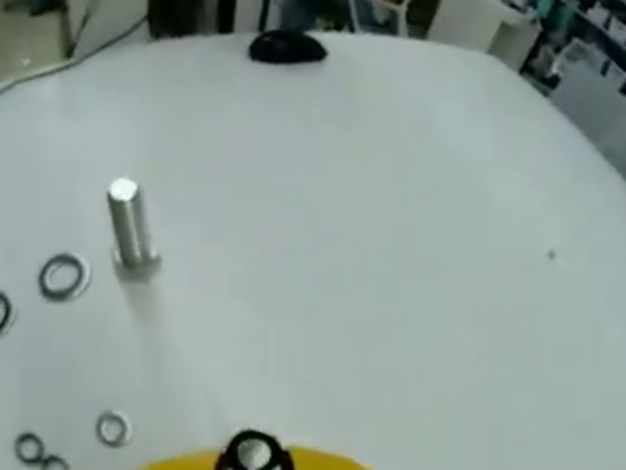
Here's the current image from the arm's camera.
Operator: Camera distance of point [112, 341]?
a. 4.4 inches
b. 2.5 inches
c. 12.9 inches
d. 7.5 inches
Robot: d
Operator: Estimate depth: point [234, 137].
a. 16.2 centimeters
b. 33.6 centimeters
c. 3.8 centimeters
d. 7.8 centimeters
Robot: b
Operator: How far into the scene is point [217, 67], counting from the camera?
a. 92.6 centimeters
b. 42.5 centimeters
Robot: b
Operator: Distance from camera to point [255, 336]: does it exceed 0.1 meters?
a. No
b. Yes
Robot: b
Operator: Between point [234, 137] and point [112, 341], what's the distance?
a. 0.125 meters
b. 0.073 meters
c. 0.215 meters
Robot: c
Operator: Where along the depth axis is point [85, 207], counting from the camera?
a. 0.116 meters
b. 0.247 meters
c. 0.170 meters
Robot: b
